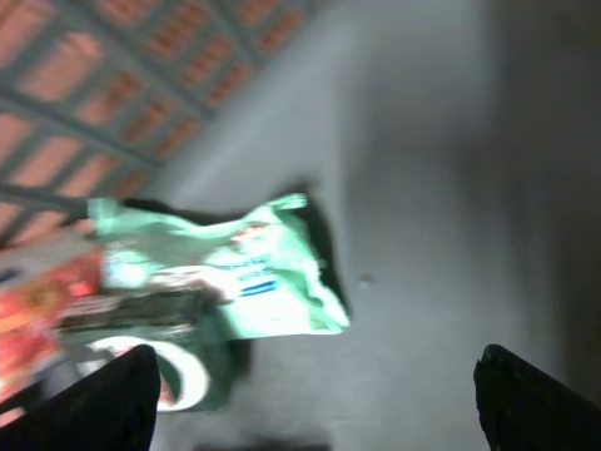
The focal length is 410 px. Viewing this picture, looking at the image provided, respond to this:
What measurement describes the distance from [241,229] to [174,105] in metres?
0.06

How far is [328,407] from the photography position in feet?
0.67

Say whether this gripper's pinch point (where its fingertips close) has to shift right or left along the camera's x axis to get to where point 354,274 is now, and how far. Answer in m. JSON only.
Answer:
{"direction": "right", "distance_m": 0.026}

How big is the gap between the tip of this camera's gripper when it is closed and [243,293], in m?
0.09

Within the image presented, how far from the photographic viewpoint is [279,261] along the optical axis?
0.18m

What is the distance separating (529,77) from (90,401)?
0.22 m

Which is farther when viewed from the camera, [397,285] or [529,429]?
[397,285]

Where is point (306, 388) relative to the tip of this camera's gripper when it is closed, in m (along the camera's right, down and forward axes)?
(0.001, 0.050, 0.112)

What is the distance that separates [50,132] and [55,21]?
1.69 inches

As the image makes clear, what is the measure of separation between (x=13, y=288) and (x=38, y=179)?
4.3 centimetres

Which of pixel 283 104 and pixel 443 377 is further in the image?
pixel 283 104

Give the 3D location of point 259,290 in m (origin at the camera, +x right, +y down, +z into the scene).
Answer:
(-0.018, 0.029, 0.183)

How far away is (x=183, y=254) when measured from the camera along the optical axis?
0.632 feet

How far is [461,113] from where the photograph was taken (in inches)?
7.91

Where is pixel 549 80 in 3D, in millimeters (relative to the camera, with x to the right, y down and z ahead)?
(122, -71, 194)

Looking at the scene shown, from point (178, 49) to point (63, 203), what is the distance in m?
0.09

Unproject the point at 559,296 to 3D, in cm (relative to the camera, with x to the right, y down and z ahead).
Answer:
(12.2, 3.3, 18.6)

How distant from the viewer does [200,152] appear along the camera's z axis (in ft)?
0.71

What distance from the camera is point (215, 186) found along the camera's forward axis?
221mm

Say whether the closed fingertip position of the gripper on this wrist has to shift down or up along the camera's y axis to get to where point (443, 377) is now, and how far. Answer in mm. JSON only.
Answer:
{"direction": "down", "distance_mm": 40}

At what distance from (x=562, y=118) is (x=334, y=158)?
0.11 meters

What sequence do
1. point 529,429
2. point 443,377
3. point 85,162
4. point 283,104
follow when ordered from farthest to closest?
point 283,104
point 443,377
point 85,162
point 529,429

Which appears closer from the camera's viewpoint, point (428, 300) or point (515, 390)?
point (515, 390)

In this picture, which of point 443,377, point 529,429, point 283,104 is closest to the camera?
point 529,429

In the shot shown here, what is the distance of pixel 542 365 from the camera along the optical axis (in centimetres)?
18.5

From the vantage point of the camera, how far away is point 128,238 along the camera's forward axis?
19.9 cm

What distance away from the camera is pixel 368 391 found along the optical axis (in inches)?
7.93
